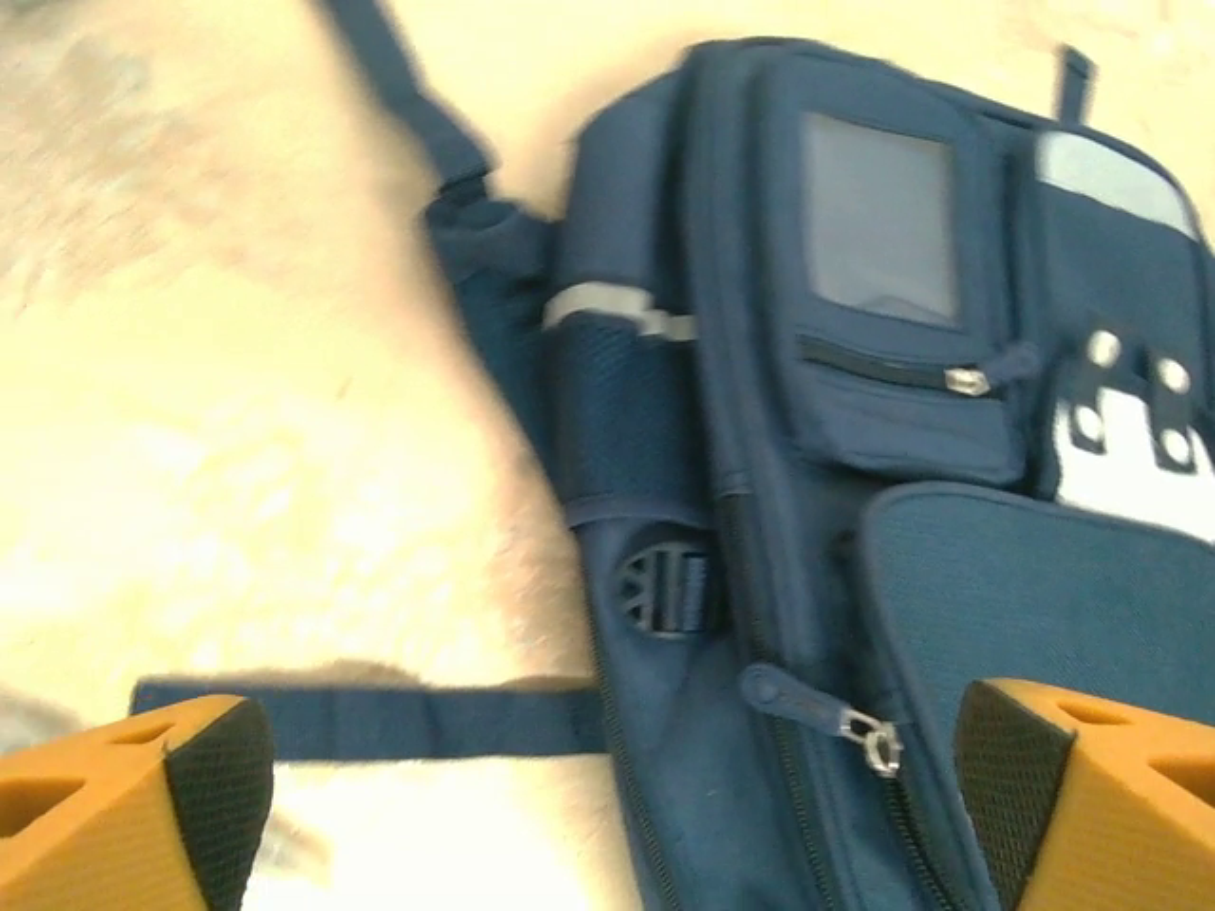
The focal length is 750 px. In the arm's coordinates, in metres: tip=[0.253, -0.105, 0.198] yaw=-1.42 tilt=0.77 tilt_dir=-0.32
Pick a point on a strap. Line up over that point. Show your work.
Strap: pixel (380, 722)
Spot straight below the gripper: (400, 656)
Offset right in the image ≈ -0.006 m
Offset up in the image ≈ -0.021 m
Image right, in the arm's axes = (cos(yaw), sin(yaw)) = (cos(-1.42), sin(-1.42)) = (0.150, -0.989)
Image up, in the arm's axes = (-sin(yaw), cos(yaw)) = (0.989, 0.150)
Move = offset right * image right + offset up * image up = -0.006 * (0.150, -0.989) + (-0.021) * (0.989, 0.150) = (-0.022, 0.003) m
New position = tip + move = (0.253, -0.105) + (-0.022, 0.003) = (0.231, -0.102) m
Length of the move = sqrt((-0.022)^2 + 0.003^2) = 0.022 m
Lined up already (within 0.02 m)? 0.022 >= 0.02, so no
